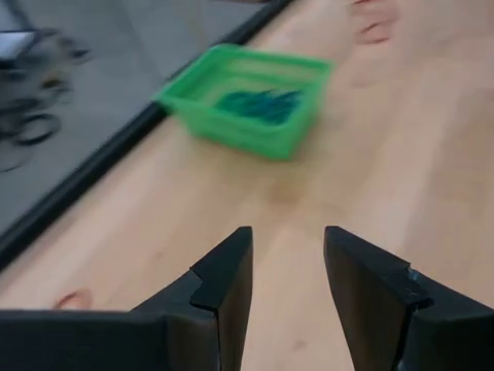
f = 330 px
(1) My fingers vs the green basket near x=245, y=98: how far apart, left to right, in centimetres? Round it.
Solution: left by 3 cm
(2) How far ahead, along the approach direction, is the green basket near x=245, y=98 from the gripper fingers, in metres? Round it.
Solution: 0.32 m
